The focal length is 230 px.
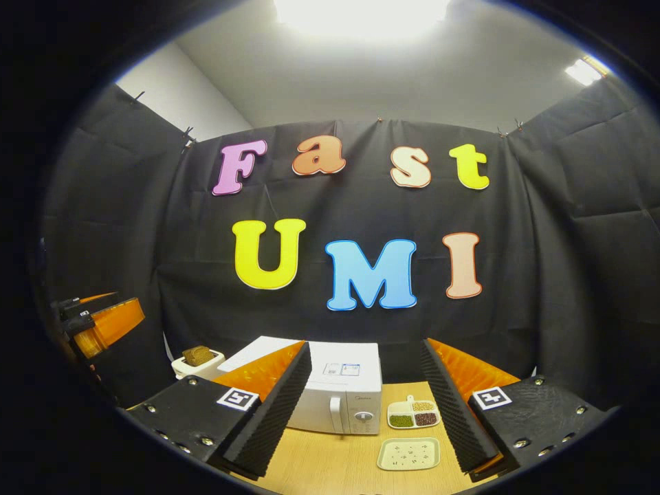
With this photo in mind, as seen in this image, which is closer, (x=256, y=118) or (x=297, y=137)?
(x=297, y=137)

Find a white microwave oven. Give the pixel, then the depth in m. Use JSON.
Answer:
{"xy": [339, 395], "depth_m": 0.375}

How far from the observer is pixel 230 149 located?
95.0 cm

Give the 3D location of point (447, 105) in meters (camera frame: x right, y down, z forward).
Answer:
(1.159, -1.765, 1.622)

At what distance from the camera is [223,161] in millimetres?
937

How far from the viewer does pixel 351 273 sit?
809mm

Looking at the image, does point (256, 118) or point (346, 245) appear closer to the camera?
point (346, 245)

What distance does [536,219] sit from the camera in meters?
0.597

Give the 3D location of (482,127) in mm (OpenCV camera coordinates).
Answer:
(911, -882, 924)

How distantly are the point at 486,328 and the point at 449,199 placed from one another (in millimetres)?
662

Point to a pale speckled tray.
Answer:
[408,454]

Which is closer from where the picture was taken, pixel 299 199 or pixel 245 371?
pixel 245 371

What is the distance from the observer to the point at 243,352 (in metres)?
0.546

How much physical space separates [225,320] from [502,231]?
129.9 cm

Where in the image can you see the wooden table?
[330,468]

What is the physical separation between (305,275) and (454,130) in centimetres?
111.4

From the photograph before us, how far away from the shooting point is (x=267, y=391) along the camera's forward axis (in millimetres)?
81

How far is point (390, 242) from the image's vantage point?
808mm

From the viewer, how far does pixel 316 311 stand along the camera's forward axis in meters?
0.804

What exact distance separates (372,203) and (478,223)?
1.554ft
